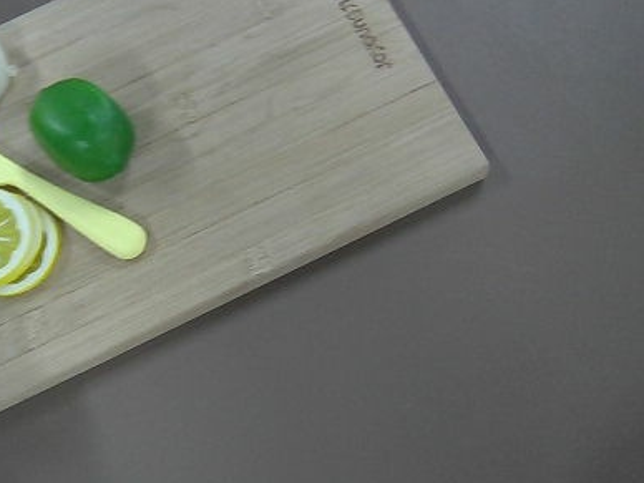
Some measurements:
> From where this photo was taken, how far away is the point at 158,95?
~0.484m
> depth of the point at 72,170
~0.448m
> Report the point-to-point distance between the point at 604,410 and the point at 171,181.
~0.276m
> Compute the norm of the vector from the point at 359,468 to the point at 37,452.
~0.182m
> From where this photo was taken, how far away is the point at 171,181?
~0.464m
